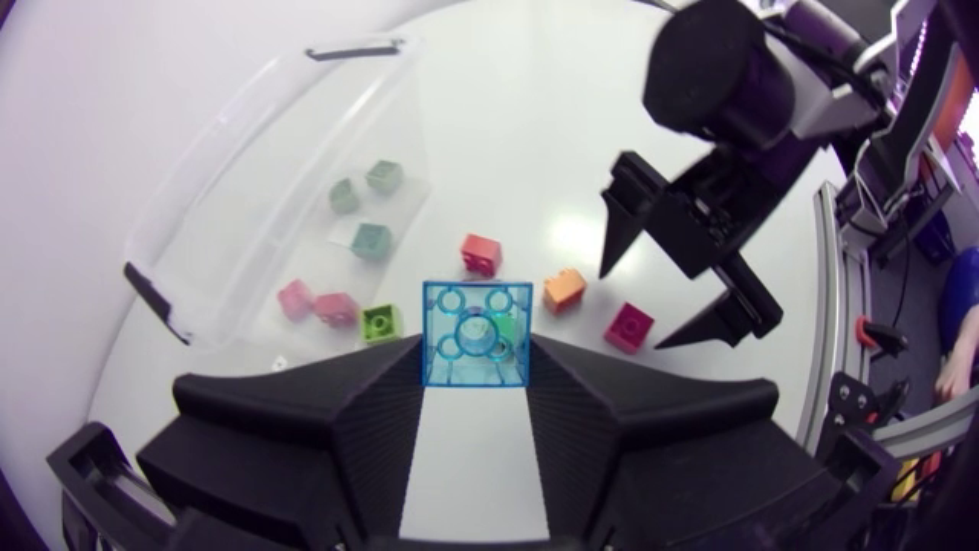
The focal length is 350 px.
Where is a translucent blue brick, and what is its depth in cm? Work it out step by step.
Position in the image: (478, 332)
Opposite edges: (425, 333), (529, 335)
Apparent size = √((529 - 425)² + (335 - 333)²) = 104 px
Actual size ≈ 3.1 cm
Distance from the camera = focal length × actual size / apparent size = 350 × 3.1 / 104 = 10.4 cm
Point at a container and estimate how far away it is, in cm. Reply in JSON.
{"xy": [230, 182], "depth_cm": 27.9}
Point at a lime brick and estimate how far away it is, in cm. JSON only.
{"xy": [380, 320], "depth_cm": 29.7}
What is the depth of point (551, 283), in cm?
27.9
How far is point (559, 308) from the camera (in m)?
0.287
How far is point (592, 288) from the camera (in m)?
0.304
